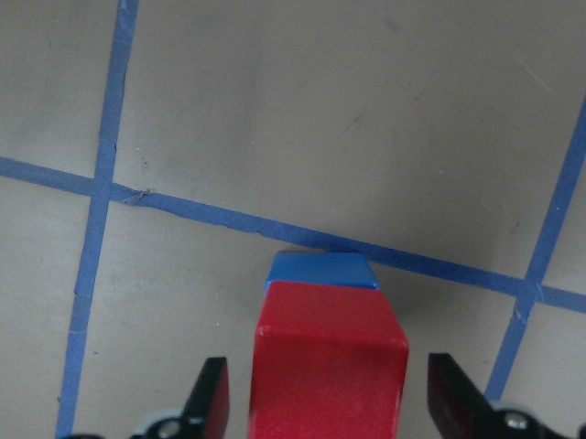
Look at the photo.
**Find the gripper displacement, left-right and up-down in the camera view, that aligns it with the red block located at (332, 347). Roughly is fine. Reply in plain English.**
0 cm to the right and 2 cm up, then it's aligned.

**I'd like the distance from the camera to the red block located at (332, 347). Roughly is fine. Tell me briefly.**
Approximately 14 cm.

